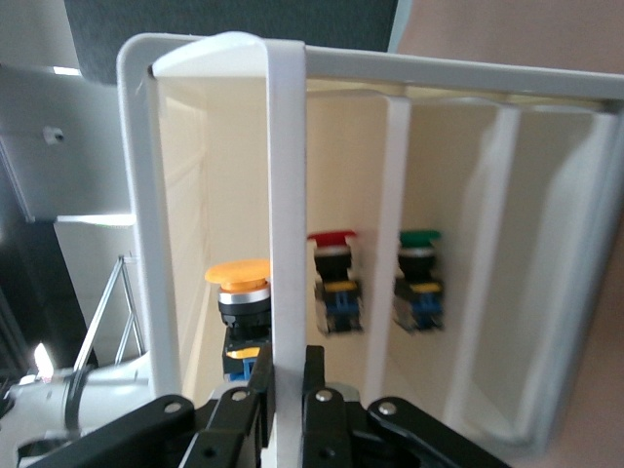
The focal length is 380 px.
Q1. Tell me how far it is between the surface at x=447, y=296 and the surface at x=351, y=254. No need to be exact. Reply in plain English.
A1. That's roughly 8 centimetres.

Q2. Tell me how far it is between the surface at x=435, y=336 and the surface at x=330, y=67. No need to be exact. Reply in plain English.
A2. That's roughly 22 centimetres.

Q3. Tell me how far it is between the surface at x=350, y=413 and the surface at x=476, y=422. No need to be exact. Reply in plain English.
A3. That's roughly 26 centimetres.

